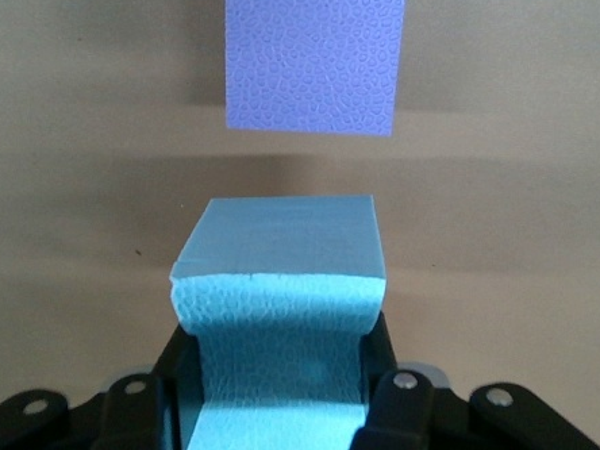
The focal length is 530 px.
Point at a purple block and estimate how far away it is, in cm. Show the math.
Location: (312, 26)
Endpoints: (226, 41), (399, 49)
Apparent size = sqrt((399 - 226)^2 + (49 - 41)^2) = 173 px
True size: about 5.8 cm
Depth = focal length * true size / apparent size = 530 * 5.8 / 173 = 17.8 cm
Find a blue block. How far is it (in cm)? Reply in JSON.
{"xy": [280, 281], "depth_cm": 13.2}
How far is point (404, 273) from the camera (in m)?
0.279
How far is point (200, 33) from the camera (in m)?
0.235
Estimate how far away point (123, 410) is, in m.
0.108
